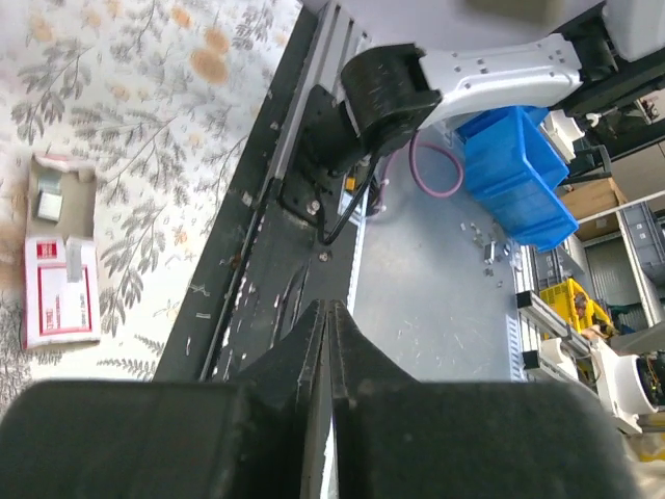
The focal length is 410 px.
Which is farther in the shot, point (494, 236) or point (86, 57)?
point (494, 236)

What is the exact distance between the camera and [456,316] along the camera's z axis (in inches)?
22.24

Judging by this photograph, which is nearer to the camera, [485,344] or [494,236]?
[485,344]

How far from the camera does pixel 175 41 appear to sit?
38.7 cm

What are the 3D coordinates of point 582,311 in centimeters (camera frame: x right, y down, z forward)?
(195.5, 44.6, 316.6)

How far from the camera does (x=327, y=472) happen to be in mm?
340

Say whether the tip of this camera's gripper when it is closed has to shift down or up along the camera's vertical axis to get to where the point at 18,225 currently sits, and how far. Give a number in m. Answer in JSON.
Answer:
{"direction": "up", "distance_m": 0.037}

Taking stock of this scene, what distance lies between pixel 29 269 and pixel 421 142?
55.9 centimetres

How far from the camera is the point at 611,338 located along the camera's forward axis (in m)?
3.027

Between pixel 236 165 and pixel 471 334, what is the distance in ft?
1.311

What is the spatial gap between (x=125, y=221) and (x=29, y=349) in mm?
105

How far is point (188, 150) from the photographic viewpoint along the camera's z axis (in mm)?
357

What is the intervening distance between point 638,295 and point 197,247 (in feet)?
15.189

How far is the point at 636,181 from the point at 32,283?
5.031 m

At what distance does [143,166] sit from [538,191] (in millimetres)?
619

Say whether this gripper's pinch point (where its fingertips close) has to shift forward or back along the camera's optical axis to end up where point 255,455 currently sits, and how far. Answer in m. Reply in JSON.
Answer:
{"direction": "back", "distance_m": 0.107}

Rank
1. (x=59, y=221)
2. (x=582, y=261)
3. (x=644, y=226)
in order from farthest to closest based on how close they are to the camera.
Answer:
(x=582, y=261)
(x=644, y=226)
(x=59, y=221)

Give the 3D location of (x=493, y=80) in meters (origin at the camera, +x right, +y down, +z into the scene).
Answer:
(0.153, -0.169, 0.388)

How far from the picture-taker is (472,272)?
0.639 meters

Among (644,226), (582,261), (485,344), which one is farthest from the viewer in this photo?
(582,261)

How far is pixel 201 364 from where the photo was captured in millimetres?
308

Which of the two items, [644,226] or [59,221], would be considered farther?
[644,226]

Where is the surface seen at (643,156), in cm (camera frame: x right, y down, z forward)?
(309.8, -98.8, 400.8)

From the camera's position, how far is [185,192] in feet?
1.119

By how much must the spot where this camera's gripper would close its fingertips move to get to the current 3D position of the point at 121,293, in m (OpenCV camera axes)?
(-0.146, 0.008, 0.131)

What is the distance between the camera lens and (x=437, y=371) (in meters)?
0.493

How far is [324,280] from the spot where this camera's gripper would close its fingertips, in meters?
0.262
